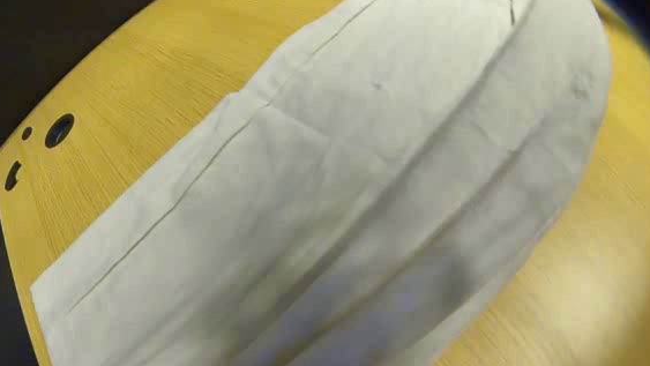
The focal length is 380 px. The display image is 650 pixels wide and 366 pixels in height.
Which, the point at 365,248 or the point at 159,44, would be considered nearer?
the point at 365,248

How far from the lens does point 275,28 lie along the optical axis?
34.6 centimetres

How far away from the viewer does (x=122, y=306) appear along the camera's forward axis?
20.8 cm

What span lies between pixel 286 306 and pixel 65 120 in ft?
1.30

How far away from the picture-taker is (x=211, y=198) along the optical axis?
0.787ft

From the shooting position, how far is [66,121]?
377mm

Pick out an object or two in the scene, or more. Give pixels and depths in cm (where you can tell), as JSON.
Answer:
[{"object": "trousers", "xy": [328, 196], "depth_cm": 21.6}, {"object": "bench", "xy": [581, 334]}]

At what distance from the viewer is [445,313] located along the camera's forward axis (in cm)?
15.5

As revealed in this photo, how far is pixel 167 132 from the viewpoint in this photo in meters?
0.30

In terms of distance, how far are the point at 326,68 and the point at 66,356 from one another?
0.31m

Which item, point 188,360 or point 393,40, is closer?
point 188,360

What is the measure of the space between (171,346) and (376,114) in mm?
207

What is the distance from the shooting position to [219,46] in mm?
354

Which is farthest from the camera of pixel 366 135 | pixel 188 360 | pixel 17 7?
pixel 17 7

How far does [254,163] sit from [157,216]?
0.08 metres

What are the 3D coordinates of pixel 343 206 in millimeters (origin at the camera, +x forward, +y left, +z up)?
(208, -10, -14)

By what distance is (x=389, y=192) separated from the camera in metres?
0.20

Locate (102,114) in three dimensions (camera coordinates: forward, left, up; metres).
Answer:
(0.356, 0.235, 0.100)
